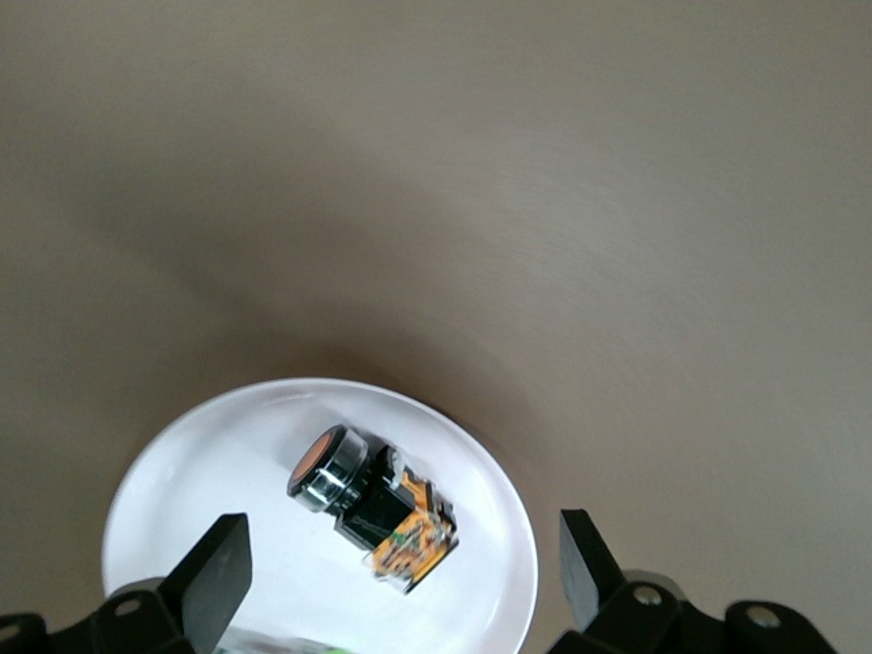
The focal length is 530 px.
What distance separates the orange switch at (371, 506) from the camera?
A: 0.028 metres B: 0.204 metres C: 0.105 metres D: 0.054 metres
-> B
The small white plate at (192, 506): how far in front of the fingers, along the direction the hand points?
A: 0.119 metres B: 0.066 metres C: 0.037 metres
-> B
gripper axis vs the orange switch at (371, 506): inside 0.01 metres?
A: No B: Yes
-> A
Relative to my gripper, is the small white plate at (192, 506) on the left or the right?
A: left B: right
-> A
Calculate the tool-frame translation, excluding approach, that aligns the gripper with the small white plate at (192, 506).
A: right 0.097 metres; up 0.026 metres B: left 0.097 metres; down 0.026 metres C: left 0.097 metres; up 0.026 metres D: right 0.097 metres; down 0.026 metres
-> B
